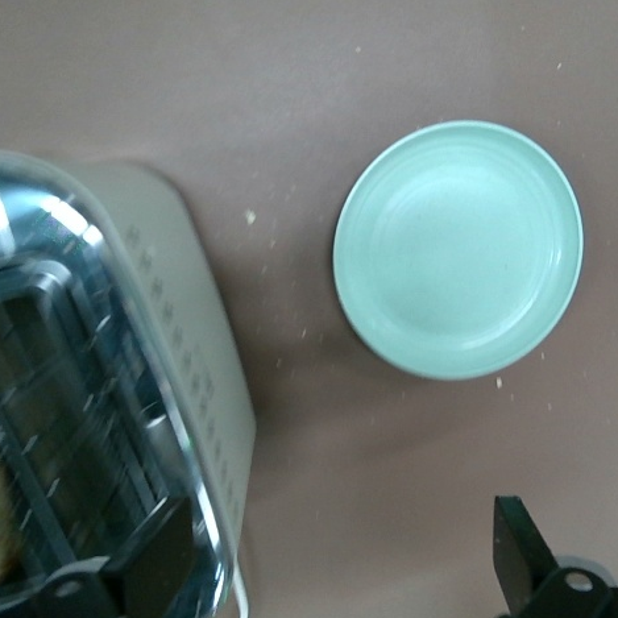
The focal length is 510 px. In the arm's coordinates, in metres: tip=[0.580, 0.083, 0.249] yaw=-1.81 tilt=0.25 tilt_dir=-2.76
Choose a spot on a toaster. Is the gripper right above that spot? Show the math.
Toaster: at (96, 357)
Going straight down, the gripper lands at: (317, 301)
Offset right in the picture: about -0.098 m
Offset up in the picture: about 0.030 m, ignoring height (the point only appears below the landing spot because of the viewpoint)
Picture right, in the arm's axes = (cos(yaw), sin(yaw)) = (cos(-1.81), sin(-1.81)) = (-0.237, -0.972)
Picture up, in the arm's axes = (-sin(yaw), cos(yaw)) = (0.972, -0.237)
Move = offset right * picture right + offset up * picture up = -0.098 * (-0.237, -0.972) + 0.030 * (0.972, -0.237) = (0.052, 0.088) m
Goal = tip + move = (0.580, 0.083) + (0.052, 0.088) = (0.632, 0.171) m
Length of the move = sqrt(0.052^2 + 0.088^2) = 0.102 m
Lined up (within 0.02 m)? 0.102 >= 0.02, so no
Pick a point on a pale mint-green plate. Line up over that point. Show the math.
Pale mint-green plate: at (459, 236)
Going straight down, the gripper lands at: (317, 301)
Offset right in the picture: about 0.115 m
Offset up in the picture: about 0.048 m
Picture right, in the arm's axes = (cos(yaw), sin(yaw)) = (cos(-1.81), sin(-1.81)) = (-0.237, -0.972)
Picture up, in the arm's axes = (-sin(yaw), cos(yaw)) = (0.972, -0.237)
Move = offset right * picture right + offset up * picture up = 0.115 * (-0.237, -0.972) + 0.048 * (0.972, -0.237) = (0.019, -0.123) m
Goal = tip + move = (0.580, 0.083) + (0.019, -0.123) = (0.599, -0.040) m
Length of the move = sqrt(0.019^2 + (-0.123)^2) = 0.124 m
Lined up already (within 0.02 m)? 0.124 >= 0.02, so no
